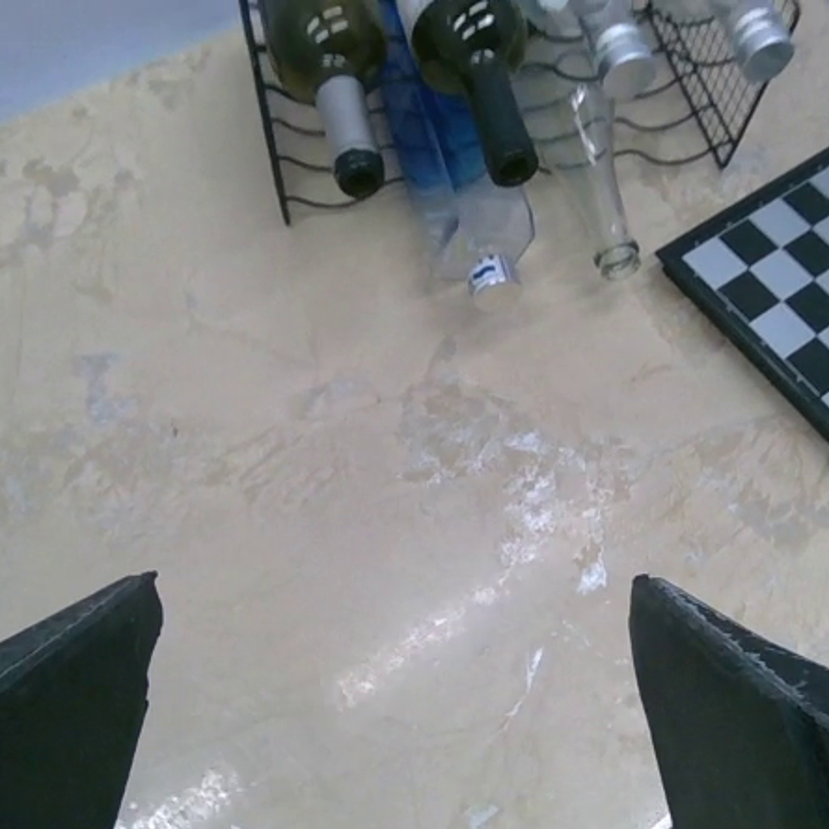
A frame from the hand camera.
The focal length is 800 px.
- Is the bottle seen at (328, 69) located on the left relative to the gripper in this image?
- Yep
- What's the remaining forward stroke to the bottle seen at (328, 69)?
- The bottle seen at (328, 69) is 39.3 cm ahead.
